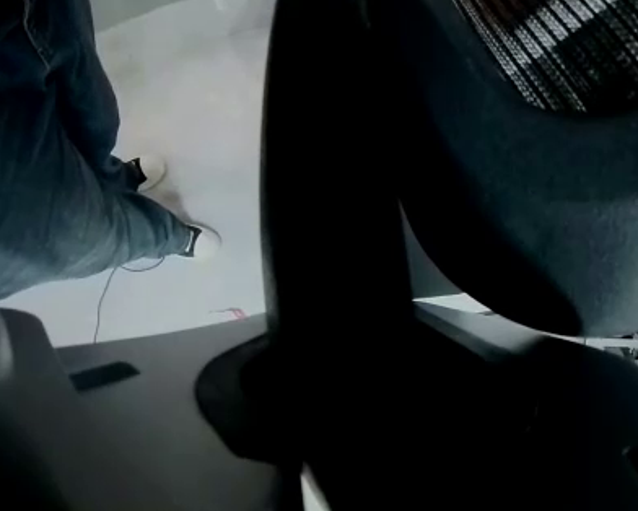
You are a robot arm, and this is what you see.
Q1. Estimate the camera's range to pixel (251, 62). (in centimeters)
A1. I'd say 101.5 centimeters.

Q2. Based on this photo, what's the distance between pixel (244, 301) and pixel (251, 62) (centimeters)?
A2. The distance is about 112.5 centimeters.

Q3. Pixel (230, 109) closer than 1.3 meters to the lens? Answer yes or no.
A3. yes

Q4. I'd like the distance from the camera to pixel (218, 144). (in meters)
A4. Its depth is about 0.995 meters.

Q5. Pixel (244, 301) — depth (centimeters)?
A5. Somewhere near 101.0 centimeters.

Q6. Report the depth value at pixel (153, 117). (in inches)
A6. Pixel (153, 117) sits about 36.8 inches away.

